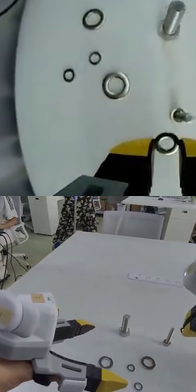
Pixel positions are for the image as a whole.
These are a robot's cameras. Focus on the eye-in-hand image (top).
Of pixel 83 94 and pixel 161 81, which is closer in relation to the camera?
pixel 161 81

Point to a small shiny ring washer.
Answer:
(168, 143)

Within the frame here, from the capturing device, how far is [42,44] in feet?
0.835

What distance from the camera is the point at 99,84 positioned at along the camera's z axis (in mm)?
229

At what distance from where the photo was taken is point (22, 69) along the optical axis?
0.261 m

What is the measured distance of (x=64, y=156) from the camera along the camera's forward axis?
23.6 cm

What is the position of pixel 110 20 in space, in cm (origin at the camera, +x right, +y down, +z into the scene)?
(1.3, -11.1, 23.1)

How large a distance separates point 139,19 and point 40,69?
167 mm

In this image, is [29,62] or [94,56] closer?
[94,56]

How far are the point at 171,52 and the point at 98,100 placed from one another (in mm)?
118

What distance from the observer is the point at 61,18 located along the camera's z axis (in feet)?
0.822

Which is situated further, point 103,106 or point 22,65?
point 22,65

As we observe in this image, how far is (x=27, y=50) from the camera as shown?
0.858ft

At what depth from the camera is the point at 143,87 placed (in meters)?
0.215

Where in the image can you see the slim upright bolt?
[181, 115]

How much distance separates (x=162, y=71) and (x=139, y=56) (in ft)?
0.118

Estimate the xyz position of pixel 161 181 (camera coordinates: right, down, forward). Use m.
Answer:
(0.075, 0.117, 0.204)

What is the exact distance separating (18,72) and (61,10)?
4.82 inches

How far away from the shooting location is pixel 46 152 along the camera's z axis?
9.59 inches
